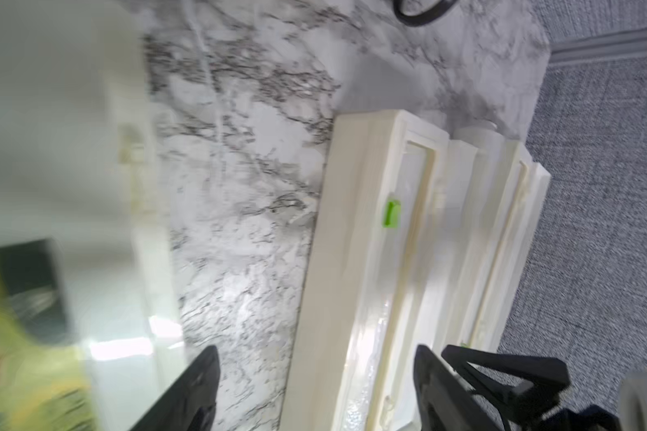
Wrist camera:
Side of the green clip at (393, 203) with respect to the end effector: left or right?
right

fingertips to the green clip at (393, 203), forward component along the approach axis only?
131 mm

